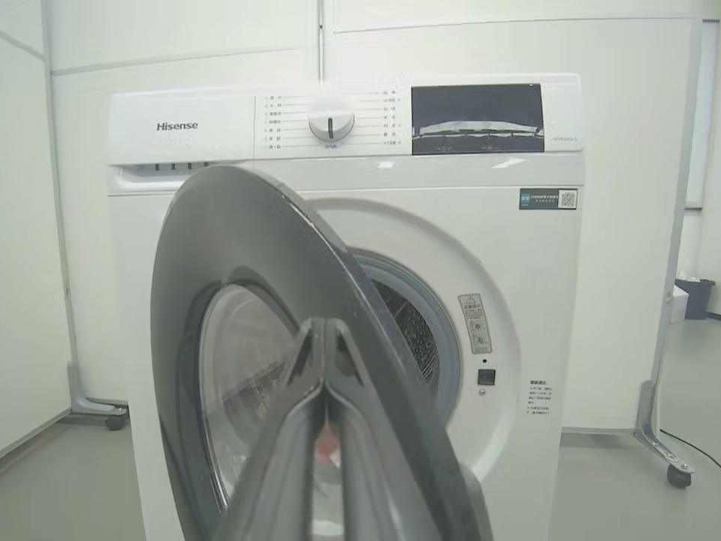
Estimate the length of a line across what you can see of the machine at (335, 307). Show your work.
True span ≈ 51.7 cm
Edges: (122, 307), (573, 307)
Apparent span = 573 − 122 = 451 px
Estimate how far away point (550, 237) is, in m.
0.379
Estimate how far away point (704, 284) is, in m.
2.079
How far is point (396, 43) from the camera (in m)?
0.861
